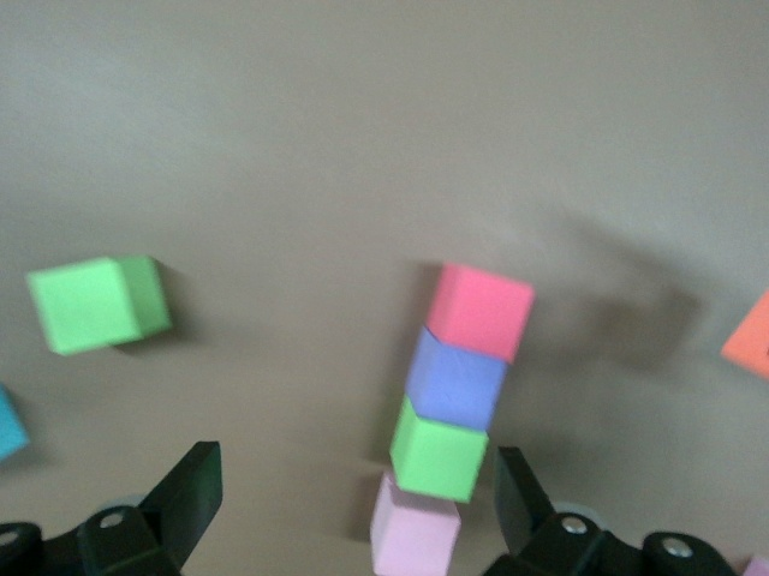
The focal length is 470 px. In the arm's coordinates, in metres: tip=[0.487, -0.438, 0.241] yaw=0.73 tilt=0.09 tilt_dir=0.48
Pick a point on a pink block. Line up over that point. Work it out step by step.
Pink block: at (413, 535)
Spot straight below the gripper: (351, 334)
Error right in the picture ≈ 0.045 m
Error up in the picture ≈ -0.151 m
Picture right, in the arm's axes = (cos(yaw), sin(yaw)) = (cos(0.73), sin(0.73)) = (0.745, 0.667)
Picture up, in the arm's axes = (-sin(yaw), cos(yaw)) = (-0.667, 0.745)
Move = error right × picture right + error up × picture up = 0.045 × (0.745, 0.667) + (-0.151) × (-0.667, 0.745) = (0.134, -0.082) m
Target = tip + move = (0.487, -0.438) + (0.134, -0.082) = (0.621, -0.520) m
Length of the move = √(0.134² + (-0.082)²) = 0.157 m
Lined up to begin with (within 0.02 m)? 0.157 ≥ 0.02, so no
